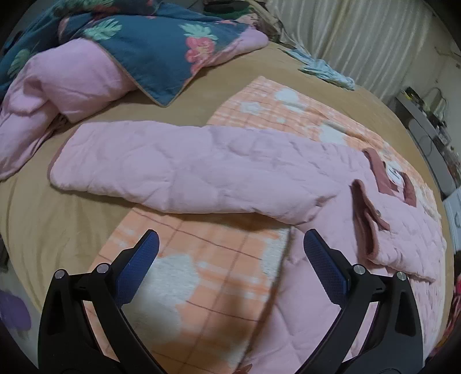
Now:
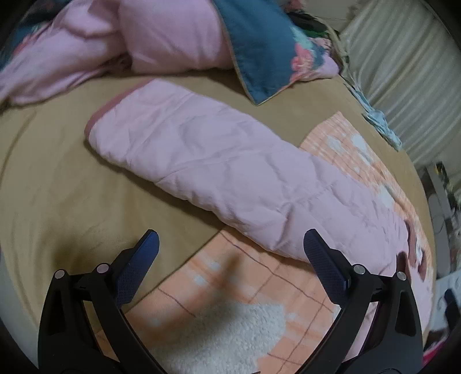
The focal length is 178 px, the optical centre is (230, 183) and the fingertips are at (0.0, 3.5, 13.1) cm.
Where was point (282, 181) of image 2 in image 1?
[169, 158]
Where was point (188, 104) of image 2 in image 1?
[102, 133]
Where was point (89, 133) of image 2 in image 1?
[49, 177]
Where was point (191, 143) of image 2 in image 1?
[101, 158]
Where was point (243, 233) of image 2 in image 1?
[142, 203]
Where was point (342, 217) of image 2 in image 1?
[230, 166]
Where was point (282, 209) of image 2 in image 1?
[169, 178]
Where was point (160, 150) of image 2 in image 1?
[85, 170]
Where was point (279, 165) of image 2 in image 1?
[166, 147]
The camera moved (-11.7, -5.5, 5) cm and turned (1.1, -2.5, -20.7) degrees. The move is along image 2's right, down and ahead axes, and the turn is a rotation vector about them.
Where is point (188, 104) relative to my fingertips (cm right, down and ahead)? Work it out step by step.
Same point in image 1: (102, 133)
Lens distortion: too large to triangulate
Estimated depth ≈ 20.5 cm
Right of the camera ≈ -5.3 cm
Down from the camera ≈ -9.9 cm
From the fingertips = (right, down, depth) - fingertips = (-5.3, -9.9, 20.5) - (0.0, 3.5, 13.1) = (-5.3, -13.4, 7.4) cm
Between the fingers? no
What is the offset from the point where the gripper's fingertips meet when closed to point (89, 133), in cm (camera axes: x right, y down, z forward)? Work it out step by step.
Same point in image 1: (49, 177)
Lens distortion: too large to triangulate
Estimated depth ≈ 13.9 cm
Right of the camera ≈ -14.9 cm
Down from the camera ≈ -5.3 cm
From the fingertips = (right, down, depth) - fingertips = (-14.9, -5.3, 13.9) - (0.0, 3.5, 13.1) = (-14.9, -8.8, 0.8) cm
Between the fingers? no
